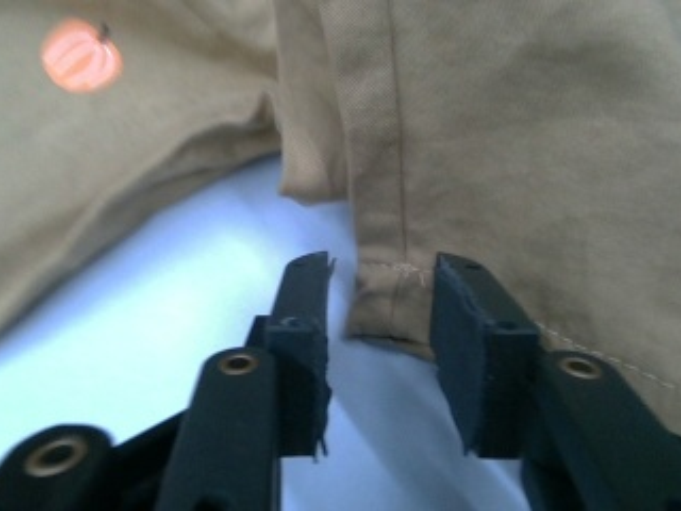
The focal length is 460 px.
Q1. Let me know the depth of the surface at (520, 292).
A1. About 4.0 in.

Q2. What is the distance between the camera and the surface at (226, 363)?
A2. About 2.7 in.

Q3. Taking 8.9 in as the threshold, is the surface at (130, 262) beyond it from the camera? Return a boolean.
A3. False

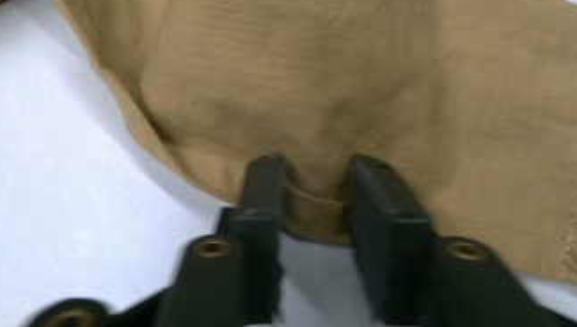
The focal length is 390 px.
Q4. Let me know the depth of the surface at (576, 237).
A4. About 3.8 in.

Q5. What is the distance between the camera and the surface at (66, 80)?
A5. About 4.9 in.

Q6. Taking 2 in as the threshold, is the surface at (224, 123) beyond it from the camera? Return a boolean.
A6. True

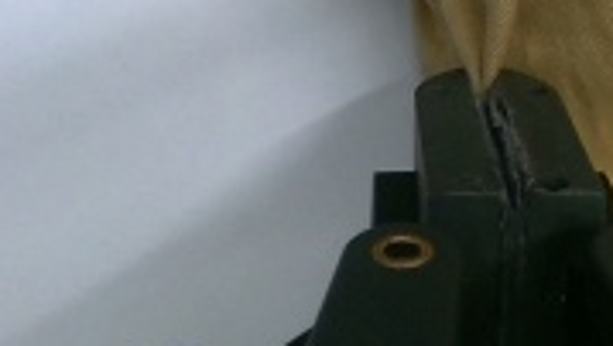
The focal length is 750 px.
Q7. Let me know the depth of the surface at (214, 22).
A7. About 5.0 in.

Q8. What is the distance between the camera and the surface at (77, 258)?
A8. About 4.5 in.

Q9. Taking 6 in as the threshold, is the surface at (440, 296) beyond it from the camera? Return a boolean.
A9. False

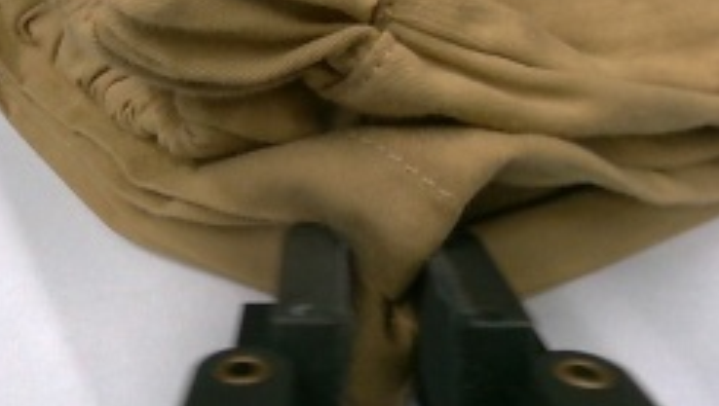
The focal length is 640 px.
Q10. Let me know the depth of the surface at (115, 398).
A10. About 4.0 in.

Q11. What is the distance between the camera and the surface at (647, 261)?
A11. About 4.1 in.

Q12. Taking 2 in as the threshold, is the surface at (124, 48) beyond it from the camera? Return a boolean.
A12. True

